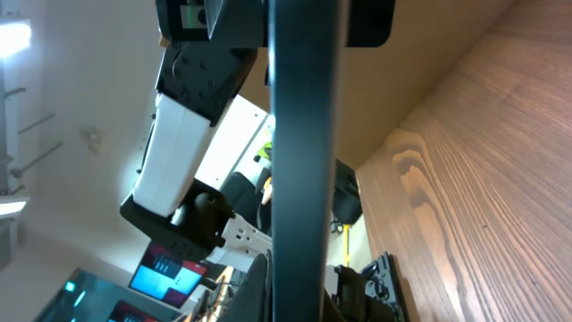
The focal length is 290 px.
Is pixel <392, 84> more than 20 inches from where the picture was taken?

yes

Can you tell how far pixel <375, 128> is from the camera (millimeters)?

around 897 millimeters

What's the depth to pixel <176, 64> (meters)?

around 0.219 meters

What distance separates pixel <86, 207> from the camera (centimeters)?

around 371.9 centimeters

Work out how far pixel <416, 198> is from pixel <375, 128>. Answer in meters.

around 0.310 meters

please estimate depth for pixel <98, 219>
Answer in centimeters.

around 380.9 centimeters

